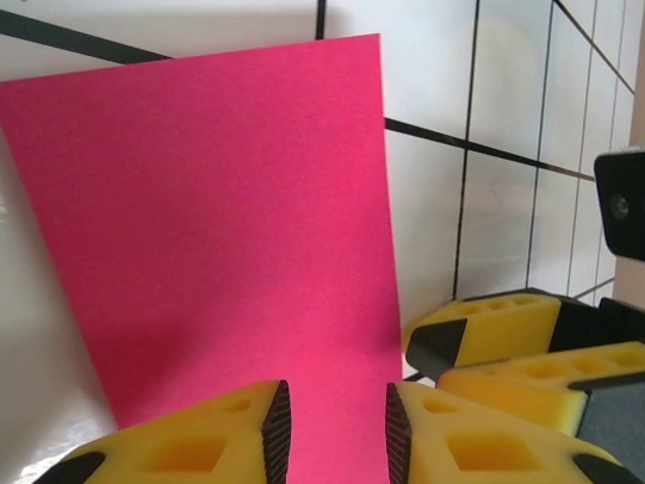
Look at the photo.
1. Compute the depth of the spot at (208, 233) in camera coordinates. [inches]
4.3 inches from the camera.
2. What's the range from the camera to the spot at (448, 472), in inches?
The spot at (448, 472) sits about 2.4 inches away.
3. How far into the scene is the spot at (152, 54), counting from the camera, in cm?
I'd say 9.8 centimeters.
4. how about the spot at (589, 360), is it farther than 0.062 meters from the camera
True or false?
true
